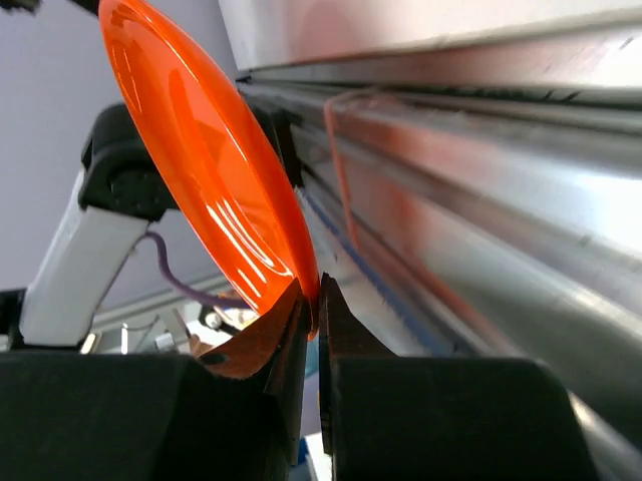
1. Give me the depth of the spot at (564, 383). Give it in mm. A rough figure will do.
Approx. 70 millimetres.
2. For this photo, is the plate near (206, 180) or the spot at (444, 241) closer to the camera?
The spot at (444, 241).
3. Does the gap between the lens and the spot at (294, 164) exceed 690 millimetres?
No.
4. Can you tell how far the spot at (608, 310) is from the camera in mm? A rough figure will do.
Approx. 56 millimetres.
